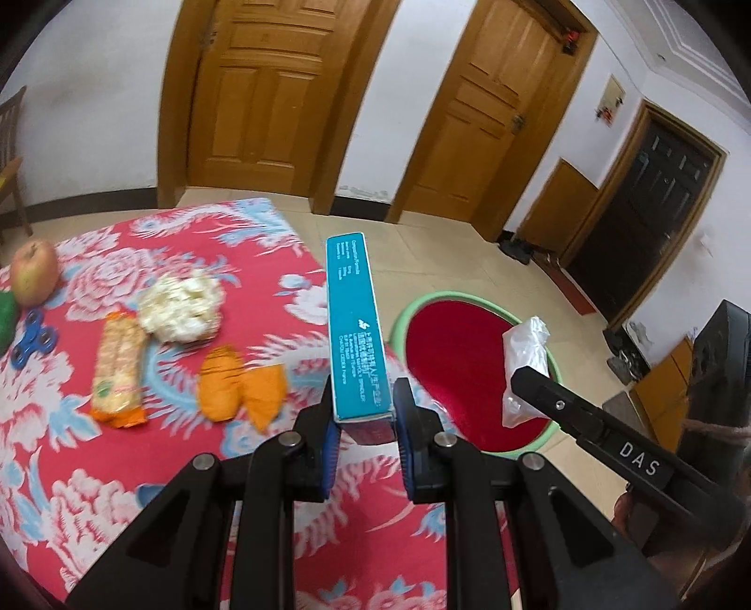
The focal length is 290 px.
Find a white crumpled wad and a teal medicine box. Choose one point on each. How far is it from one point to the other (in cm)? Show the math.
White crumpled wad: pixel (181, 308), depth: about 17.6 cm
Teal medicine box: pixel (356, 329), depth: about 10.6 cm
Gap across the image: about 13.2 cm
Depth gap = 17.6 - 10.6 = 7.0 cm
Straight-line distance = sqrt(gap across the image^2 + depth gap^2) = sqrt(13.2^2 + 7.0^2) = 14.9 cm
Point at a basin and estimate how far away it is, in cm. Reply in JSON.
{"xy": [399, 319], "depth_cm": 33.3}
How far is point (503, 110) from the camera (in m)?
1.474
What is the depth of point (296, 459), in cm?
7.3
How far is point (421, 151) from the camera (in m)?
1.412
